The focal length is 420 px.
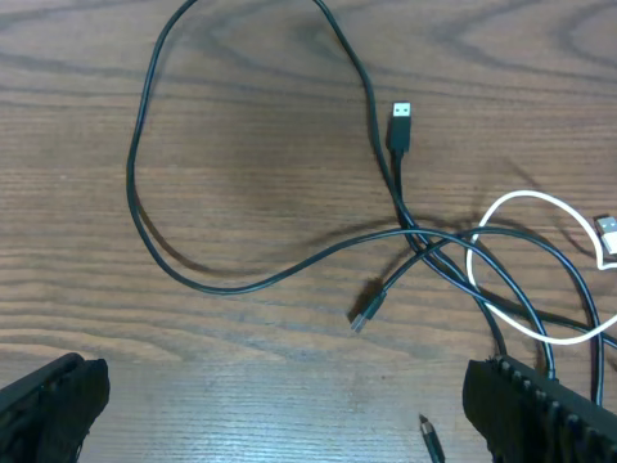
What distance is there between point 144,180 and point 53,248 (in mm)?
85

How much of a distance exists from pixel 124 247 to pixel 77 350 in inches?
3.16

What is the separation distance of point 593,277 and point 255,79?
0.292 meters

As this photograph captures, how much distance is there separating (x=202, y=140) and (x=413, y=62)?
0.583ft

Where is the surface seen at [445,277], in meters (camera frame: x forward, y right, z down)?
(0.302, 0.097, 0.032)

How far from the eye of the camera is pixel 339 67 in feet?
1.092

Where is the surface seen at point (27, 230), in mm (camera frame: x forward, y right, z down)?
(305, -214, -1)

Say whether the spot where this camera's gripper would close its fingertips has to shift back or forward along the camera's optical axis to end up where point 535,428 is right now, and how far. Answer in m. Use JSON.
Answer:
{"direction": "back", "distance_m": 0.023}

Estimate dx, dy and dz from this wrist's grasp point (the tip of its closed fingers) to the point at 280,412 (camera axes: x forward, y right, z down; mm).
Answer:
(192, -14, 91)

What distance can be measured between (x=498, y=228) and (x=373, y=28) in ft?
0.607

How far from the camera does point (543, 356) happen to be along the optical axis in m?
0.298

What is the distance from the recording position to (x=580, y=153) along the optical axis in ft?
1.065

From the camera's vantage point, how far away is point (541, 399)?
0.243 feet

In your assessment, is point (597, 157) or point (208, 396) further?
point (597, 157)

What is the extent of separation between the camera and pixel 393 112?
322mm

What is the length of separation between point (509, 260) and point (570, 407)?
259 millimetres

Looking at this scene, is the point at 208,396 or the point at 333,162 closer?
the point at 208,396

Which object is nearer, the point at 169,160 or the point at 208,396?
the point at 208,396

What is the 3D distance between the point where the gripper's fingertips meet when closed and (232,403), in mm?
216

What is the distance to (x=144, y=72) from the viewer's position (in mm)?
329

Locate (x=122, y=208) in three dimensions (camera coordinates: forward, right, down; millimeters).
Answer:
(310, -141, -17)

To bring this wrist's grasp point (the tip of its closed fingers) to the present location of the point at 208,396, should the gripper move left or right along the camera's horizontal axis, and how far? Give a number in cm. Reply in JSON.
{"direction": "left", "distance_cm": 6.4}

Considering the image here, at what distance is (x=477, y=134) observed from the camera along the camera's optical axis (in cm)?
32.6

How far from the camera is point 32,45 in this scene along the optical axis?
33.2cm

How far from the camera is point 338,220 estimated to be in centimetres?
31.2
